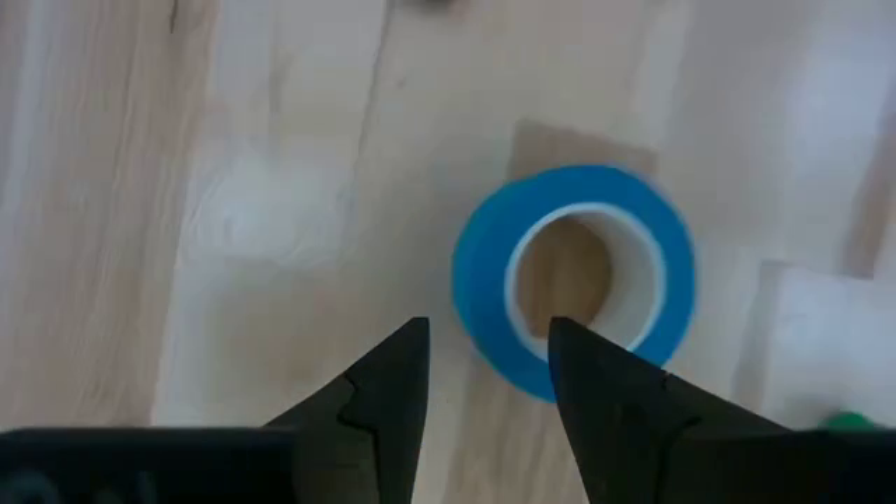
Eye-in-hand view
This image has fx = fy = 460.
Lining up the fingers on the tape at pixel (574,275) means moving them 0.028 meters right and 0.002 meters up.
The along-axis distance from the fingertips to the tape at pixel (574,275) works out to 0.033 meters.
